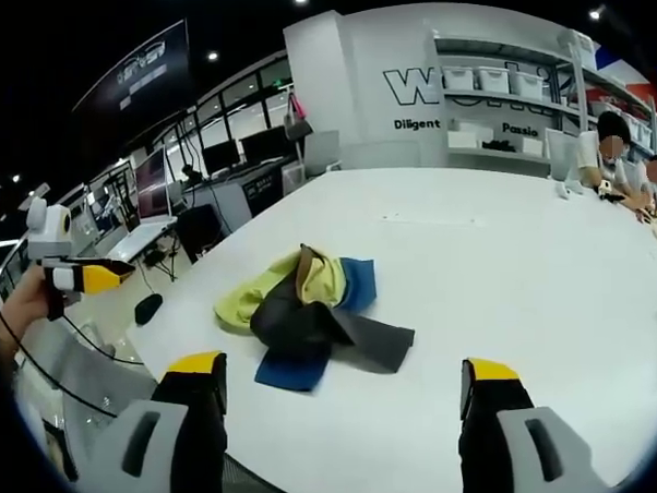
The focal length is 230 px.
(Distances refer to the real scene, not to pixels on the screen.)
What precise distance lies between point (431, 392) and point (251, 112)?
14.328 feet

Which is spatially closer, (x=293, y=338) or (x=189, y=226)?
(x=293, y=338)

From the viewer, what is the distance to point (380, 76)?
208.0 centimetres

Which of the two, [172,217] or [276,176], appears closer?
[172,217]

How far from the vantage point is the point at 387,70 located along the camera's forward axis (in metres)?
2.00

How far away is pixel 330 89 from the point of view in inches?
85.86

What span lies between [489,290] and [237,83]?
461.7 centimetres

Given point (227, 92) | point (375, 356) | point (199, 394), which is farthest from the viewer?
point (227, 92)

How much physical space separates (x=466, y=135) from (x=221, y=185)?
96.04 inches

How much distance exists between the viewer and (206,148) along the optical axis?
2.42 meters

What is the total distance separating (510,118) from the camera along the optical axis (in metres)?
1.66

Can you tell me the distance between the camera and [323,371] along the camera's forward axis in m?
0.26

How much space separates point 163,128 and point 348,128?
2221mm

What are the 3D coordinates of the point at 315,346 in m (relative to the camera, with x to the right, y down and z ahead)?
(-0.017, 0.125, 0.269)

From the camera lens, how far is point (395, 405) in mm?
197

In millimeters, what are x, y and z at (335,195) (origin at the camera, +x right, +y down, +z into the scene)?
(25, -187, 832)

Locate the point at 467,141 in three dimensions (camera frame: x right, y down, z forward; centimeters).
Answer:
(122.9, -96.0, 163.0)

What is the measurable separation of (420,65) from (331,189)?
224.3 cm

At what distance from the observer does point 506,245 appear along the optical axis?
37.7cm

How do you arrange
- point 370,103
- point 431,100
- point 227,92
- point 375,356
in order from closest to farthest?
point 375,356 < point 431,100 < point 370,103 < point 227,92

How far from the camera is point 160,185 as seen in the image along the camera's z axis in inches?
22.68

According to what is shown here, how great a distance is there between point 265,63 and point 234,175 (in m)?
2.29

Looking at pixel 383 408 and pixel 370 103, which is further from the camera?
pixel 370 103
